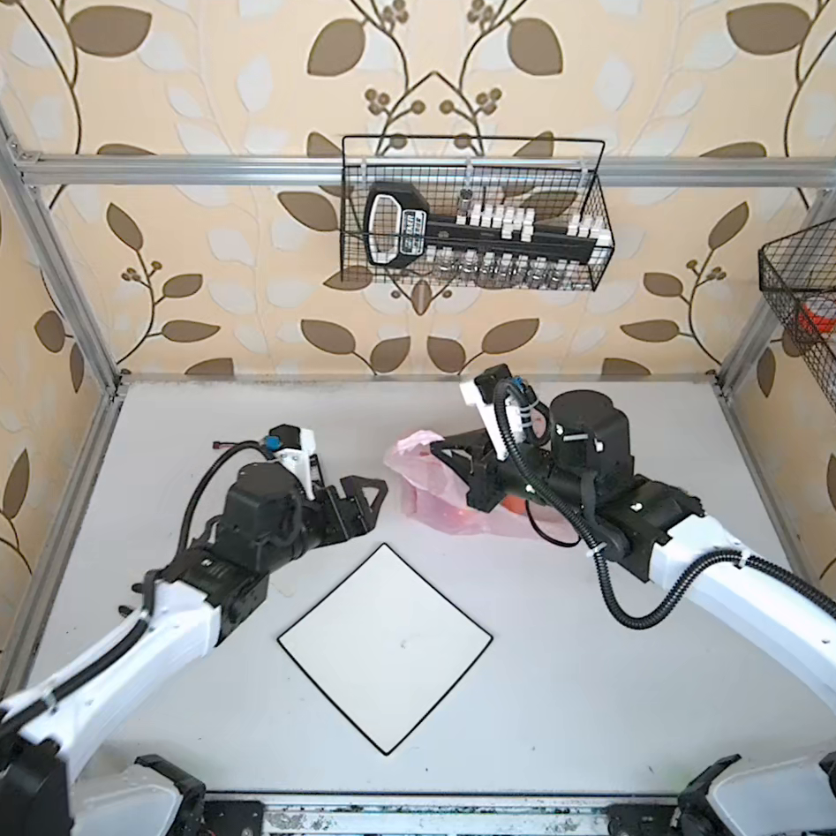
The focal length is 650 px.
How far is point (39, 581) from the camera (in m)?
1.024
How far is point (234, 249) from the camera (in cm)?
105.6
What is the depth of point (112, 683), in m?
0.481
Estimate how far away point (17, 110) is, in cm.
89.7
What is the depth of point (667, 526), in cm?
56.1
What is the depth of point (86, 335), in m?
1.182
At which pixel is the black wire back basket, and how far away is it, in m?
(427, 214), 0.840 m
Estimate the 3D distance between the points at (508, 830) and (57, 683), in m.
0.557
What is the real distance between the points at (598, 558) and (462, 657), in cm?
36.7
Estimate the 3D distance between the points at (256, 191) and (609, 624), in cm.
78.4
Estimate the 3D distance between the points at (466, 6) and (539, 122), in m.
0.178
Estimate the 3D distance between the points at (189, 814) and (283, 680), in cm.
23.4
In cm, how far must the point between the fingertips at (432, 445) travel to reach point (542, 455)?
14.2
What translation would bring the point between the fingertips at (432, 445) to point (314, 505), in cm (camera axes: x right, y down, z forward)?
-13.4, 6.7, -3.1
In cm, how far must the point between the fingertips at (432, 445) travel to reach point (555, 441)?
18.5
